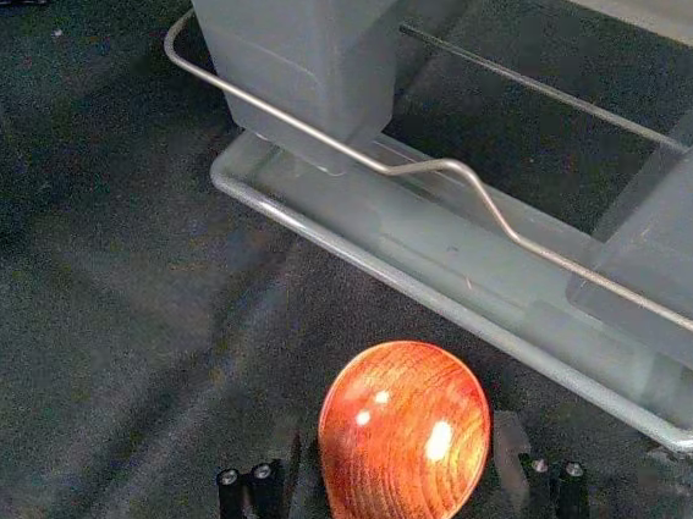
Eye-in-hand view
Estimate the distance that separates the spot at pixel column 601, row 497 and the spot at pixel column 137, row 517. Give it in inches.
6.9 in
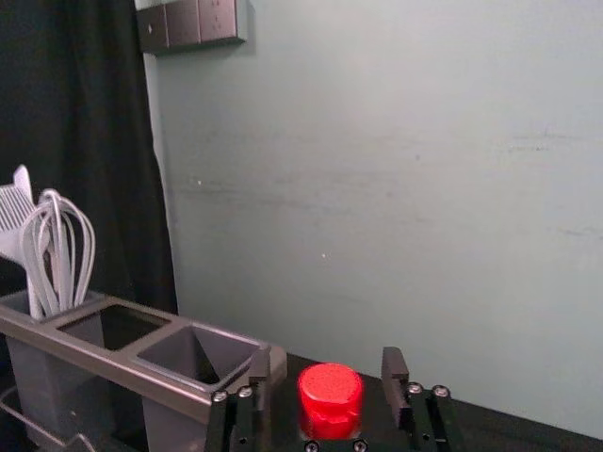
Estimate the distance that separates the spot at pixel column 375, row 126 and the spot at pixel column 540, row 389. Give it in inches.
21.3 in
